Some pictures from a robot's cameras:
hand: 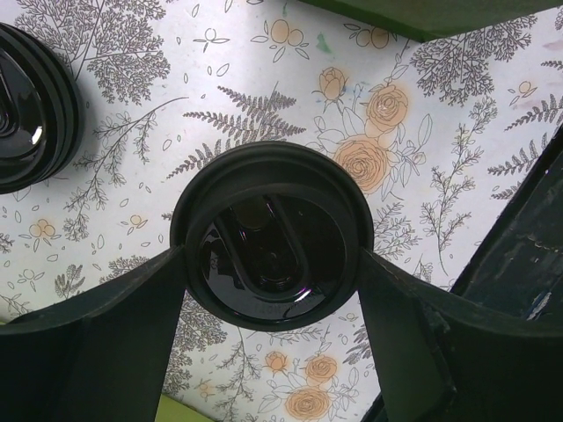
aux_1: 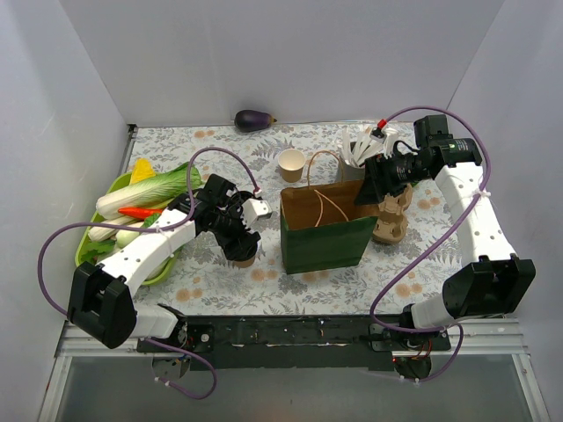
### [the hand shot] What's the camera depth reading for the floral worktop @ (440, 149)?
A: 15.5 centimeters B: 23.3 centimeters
B

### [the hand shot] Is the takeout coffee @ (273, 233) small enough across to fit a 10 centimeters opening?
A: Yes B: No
A

